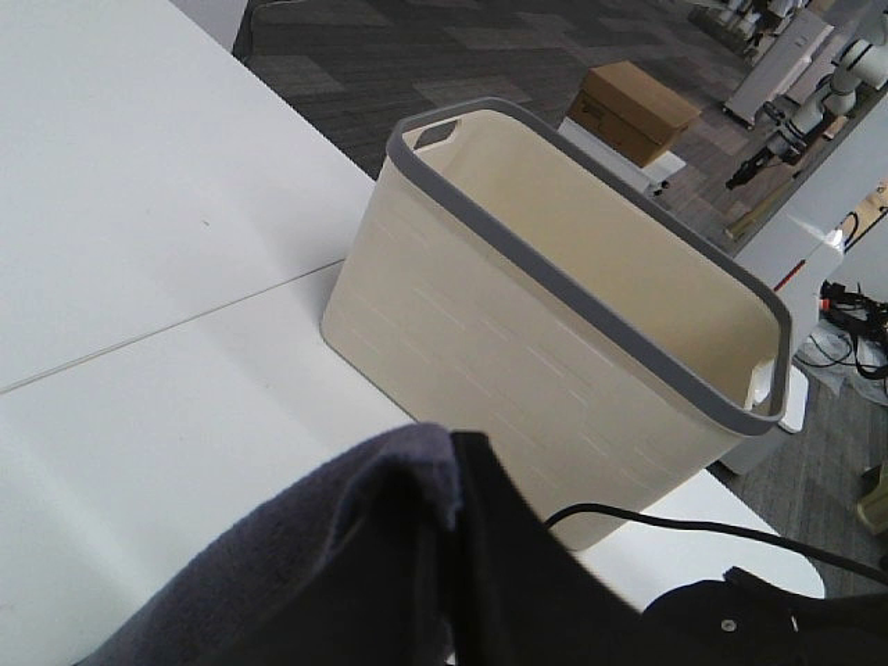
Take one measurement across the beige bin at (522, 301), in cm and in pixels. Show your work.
True size ≈ 31.4 cm
Edge pixels: (376, 189), (722, 454)
Apparent size = √((722 - 376)² + (454 - 189)²) = 436 px
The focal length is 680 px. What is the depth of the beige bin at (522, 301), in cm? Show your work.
Depth = focal length · true size / apparent size = 680 · 31.4 / 436 = 49.0 cm
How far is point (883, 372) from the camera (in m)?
3.106
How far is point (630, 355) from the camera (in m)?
0.470
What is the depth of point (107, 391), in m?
0.486
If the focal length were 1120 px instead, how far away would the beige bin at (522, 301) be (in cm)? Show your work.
Depth = focal length · true size / apparent size = 1120 · 31.4 / 436 = 80.7 cm
